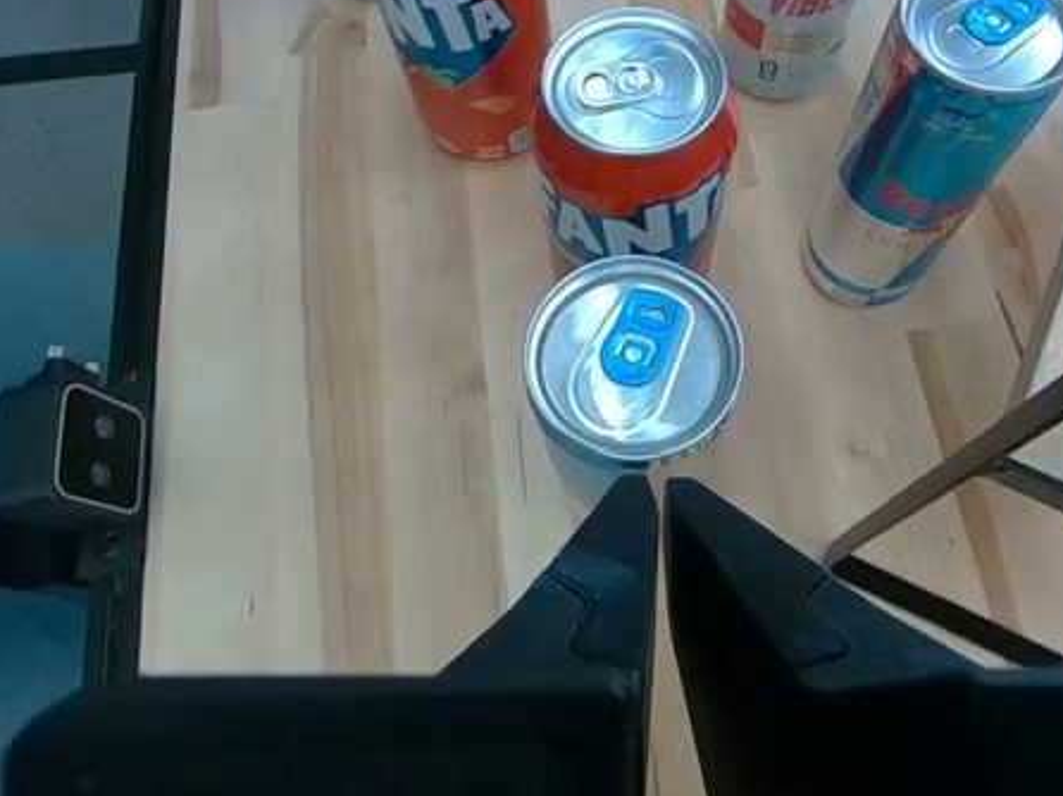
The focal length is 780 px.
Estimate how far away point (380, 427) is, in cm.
31.9
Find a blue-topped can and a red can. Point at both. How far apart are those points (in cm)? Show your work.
Blue-topped can: pixel (980, 48), depth: about 21.3 cm
Red can: pixel (637, 113), depth: about 22.1 cm
Gap in the image plane: about 9.6 cm
Depth gap = 22.1 - 21.3 = 0.8 cm
Straight-line distance = sqrt(gap in the image plane^2 + depth gap^2) = sqrt(9.6^2 + 0.8^2) = 9.6 cm
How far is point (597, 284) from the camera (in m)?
0.190
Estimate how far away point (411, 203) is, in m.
0.356
